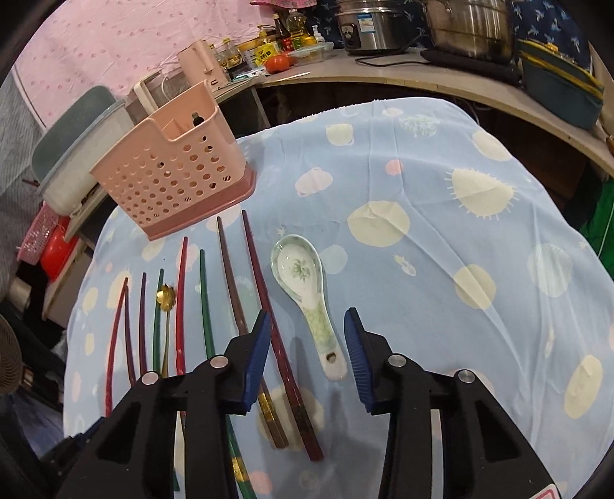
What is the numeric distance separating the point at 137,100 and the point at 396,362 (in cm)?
109.0

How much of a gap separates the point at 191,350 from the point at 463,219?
0.255 m

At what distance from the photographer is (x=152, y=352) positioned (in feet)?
0.611

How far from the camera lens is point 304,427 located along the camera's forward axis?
0.122 metres

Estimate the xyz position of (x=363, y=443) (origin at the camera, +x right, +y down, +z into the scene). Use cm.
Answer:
(3.2, 10.9, 10.6)

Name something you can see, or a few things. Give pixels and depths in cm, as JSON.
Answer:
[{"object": "ceramic spoon", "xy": [303, 284], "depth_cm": 18.0}]

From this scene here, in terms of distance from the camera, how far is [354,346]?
95 mm

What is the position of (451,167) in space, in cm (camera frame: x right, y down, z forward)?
(14.0, -9.0, 19.2)

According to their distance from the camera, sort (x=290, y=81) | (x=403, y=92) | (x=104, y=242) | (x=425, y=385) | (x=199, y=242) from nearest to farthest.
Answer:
(x=425, y=385)
(x=199, y=242)
(x=104, y=242)
(x=403, y=92)
(x=290, y=81)

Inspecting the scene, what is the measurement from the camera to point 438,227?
170 millimetres

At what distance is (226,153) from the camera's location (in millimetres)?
232

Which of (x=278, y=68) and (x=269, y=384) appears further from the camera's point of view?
(x=278, y=68)

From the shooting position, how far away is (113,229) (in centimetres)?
35.9

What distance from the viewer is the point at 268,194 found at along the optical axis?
0.261m

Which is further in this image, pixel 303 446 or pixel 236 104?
pixel 236 104

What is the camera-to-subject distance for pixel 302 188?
0.816 feet

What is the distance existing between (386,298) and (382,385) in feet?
0.306

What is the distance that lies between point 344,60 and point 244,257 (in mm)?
783
